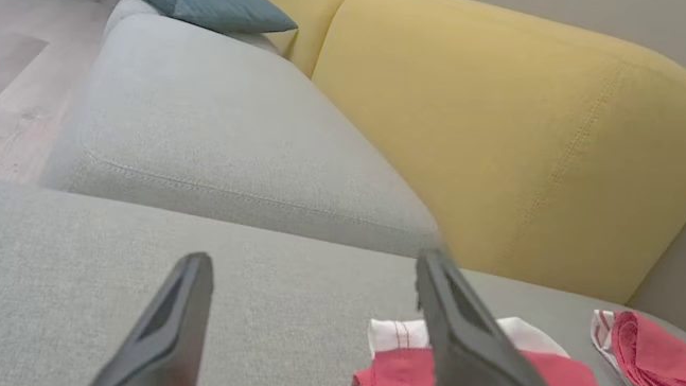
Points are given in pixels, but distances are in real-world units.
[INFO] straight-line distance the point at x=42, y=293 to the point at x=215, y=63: 36 inches
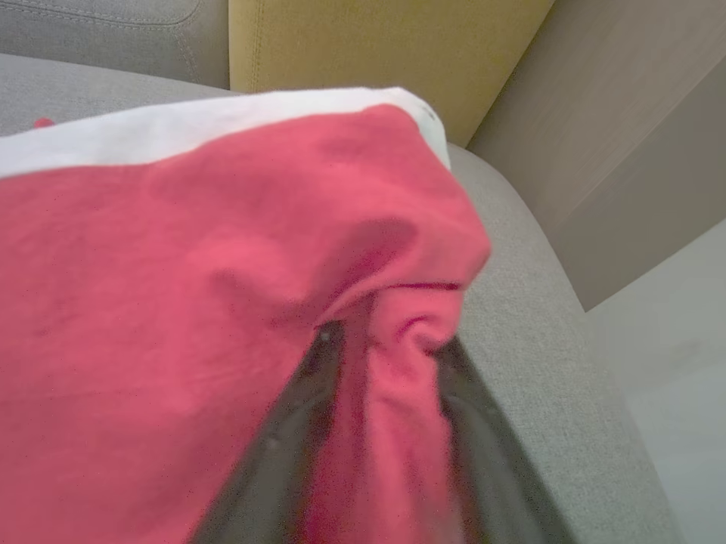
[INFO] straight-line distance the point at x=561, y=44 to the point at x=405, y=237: 17 inches
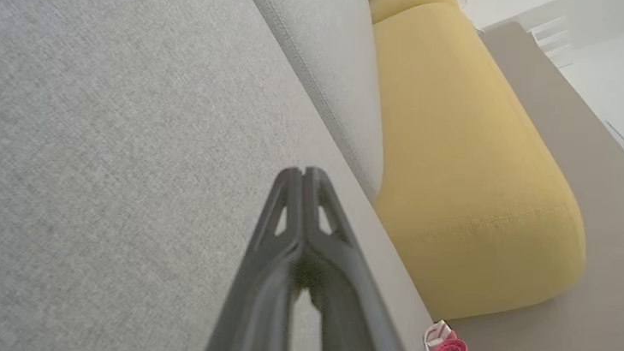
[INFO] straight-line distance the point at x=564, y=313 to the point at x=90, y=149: 40 inches
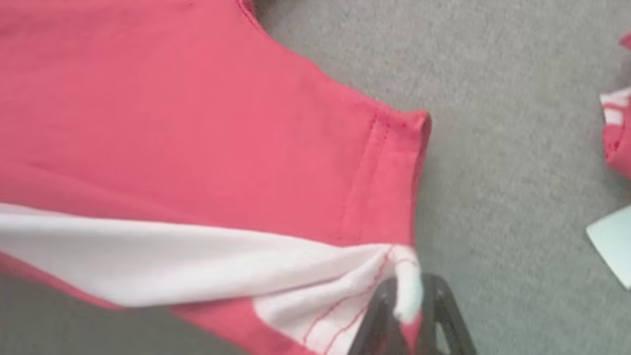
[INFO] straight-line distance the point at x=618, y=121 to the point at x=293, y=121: 5 inches
